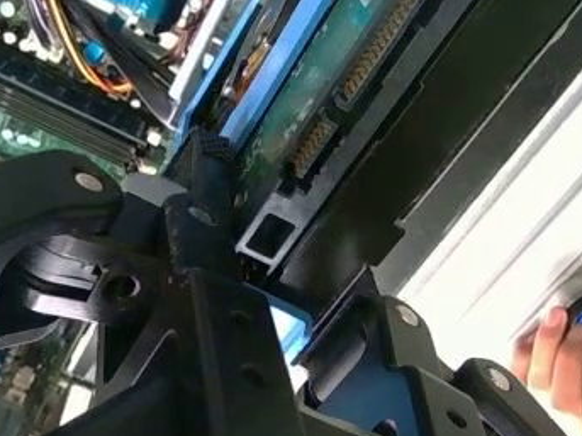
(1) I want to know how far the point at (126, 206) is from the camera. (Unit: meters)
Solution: Close to 0.114m.
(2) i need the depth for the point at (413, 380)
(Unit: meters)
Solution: The depth is 0.101m.
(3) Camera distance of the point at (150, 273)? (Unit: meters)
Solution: Roughly 0.106m from the viewpoint.
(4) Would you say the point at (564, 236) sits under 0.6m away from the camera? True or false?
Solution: true
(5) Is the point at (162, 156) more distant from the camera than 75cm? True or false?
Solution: false
